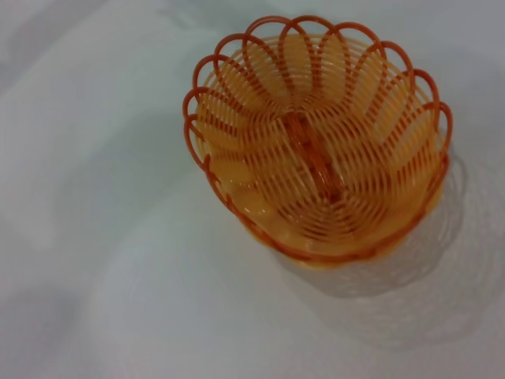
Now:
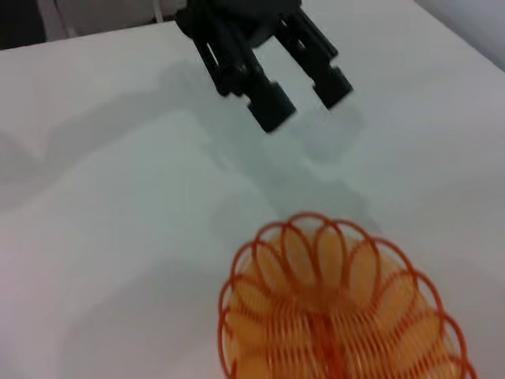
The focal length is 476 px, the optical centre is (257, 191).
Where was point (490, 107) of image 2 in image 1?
out of view
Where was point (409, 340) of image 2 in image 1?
[384, 111]
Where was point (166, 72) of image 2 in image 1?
out of view
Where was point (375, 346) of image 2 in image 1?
[352, 129]
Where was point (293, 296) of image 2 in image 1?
[266, 107]
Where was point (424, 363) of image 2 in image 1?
[400, 125]
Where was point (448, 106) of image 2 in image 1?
out of view
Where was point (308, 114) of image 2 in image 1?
out of view
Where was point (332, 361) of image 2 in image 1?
[311, 151]
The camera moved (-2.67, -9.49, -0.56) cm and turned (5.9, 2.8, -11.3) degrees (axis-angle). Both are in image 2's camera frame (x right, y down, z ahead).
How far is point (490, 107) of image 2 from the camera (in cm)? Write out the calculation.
Match in image 1: out of view, so can't triangulate
Estimated depth ≈ 54.0 cm
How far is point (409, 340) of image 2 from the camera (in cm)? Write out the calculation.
Match in image 1: (384, 111)
Lens distortion: small
Without the rotation = (384, 111) rotated by (-5.9, -2.8, 11.3) degrees = (367, 185)
Shift in y = 185 - 340 = -155 px
Pixels from centre = 185 - 191 = -6 px
Depth = (focal length · move down - pixels from centre · move ahead) / shift = (476 · (-9.49) - (-6) · (-0.56)) / (-155) = (-4517.24 - 3.36) / (-155) = -4520.6 / (-155) = 29.2 cm
